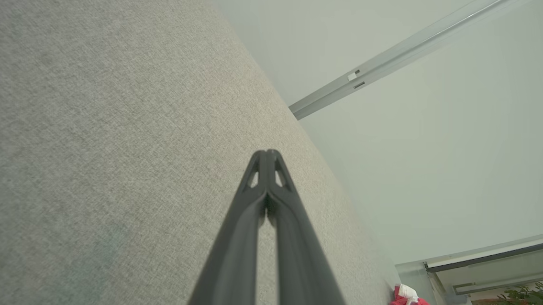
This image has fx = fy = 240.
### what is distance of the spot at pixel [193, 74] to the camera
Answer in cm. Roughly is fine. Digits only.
24

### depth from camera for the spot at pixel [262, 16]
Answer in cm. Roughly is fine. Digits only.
65

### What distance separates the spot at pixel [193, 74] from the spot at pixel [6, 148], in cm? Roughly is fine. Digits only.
17

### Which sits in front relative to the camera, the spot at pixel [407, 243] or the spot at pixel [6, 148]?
spot at pixel [6, 148]

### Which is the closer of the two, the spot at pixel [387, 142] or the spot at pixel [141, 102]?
spot at pixel [141, 102]

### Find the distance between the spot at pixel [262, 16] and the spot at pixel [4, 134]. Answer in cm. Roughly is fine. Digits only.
67

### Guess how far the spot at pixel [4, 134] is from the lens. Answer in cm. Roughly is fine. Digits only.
11

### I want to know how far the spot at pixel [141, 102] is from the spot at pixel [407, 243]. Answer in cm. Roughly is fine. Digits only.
126

